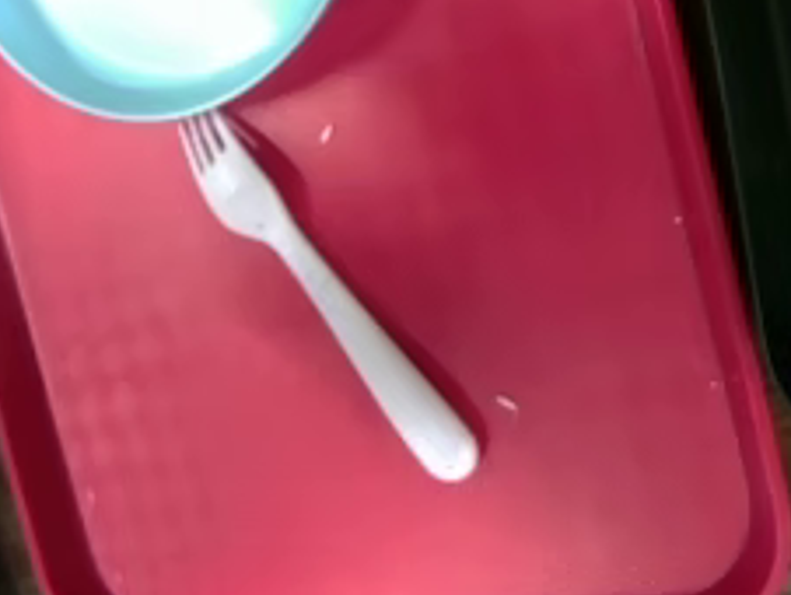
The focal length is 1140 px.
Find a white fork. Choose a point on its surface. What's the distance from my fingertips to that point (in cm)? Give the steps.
Where the fingertips would meet: at (557, 585), depth ≈ 9.5 cm
White fork: at (246, 204), depth ≈ 38.8 cm
Forward = object depth - fingertip depth = 38.8 - 9.5 = 29.3 cm
Right of the fingertips ≈ -10.7 cm
Down from the fingertips ≈ -2.2 cm
Total distance = sqrt(forward^2 + right^2 + down^2) = sqrt(29.3^2 + (-10.7)^2 + (-2.2)^2) = 31.3 cm
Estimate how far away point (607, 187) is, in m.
0.349
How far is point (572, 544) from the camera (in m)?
0.369
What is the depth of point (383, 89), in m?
0.372
